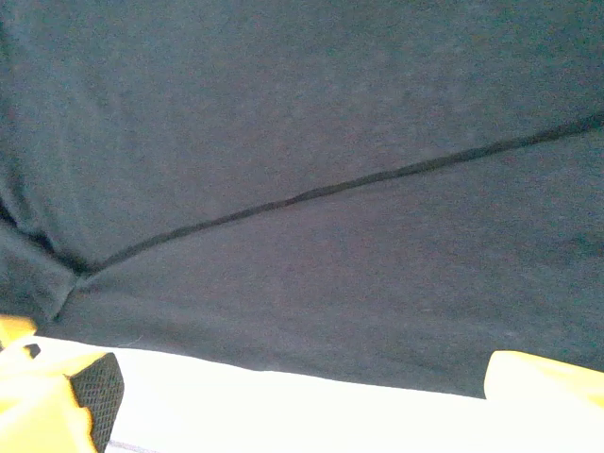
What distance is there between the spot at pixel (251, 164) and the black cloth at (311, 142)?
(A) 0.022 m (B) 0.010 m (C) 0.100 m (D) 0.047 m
(D)

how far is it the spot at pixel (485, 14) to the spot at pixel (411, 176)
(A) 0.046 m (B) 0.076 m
(B)

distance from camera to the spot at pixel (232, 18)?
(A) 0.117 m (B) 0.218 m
(B)

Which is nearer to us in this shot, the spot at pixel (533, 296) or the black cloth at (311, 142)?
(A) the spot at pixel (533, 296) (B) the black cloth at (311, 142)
(A)

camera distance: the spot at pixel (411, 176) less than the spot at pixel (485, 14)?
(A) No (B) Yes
(A)

